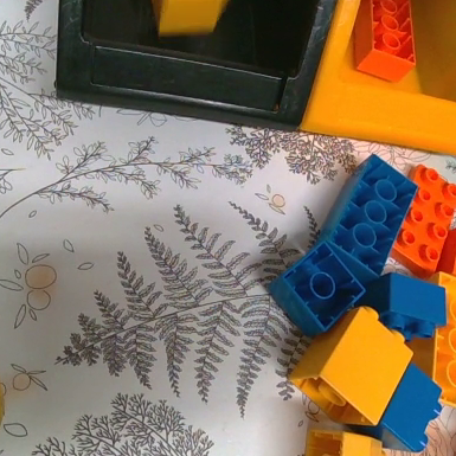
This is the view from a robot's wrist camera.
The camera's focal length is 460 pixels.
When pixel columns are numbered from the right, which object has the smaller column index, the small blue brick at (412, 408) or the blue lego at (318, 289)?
the small blue brick

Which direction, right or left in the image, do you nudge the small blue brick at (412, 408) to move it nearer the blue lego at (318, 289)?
left

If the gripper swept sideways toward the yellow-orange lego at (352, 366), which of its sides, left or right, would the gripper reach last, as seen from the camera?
right

